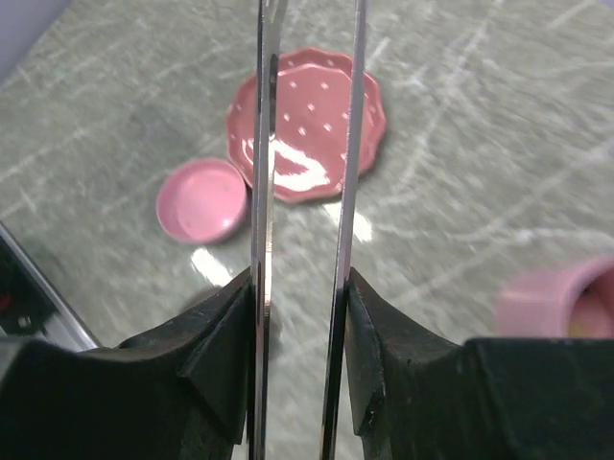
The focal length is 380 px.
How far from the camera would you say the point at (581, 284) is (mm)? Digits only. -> 252
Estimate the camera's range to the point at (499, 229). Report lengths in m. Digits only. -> 0.409
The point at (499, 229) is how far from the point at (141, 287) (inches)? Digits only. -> 17.2
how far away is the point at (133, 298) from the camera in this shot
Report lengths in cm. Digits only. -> 48.3
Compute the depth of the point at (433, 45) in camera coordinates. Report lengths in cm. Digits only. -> 46.2
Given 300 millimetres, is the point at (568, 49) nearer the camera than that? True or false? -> False.
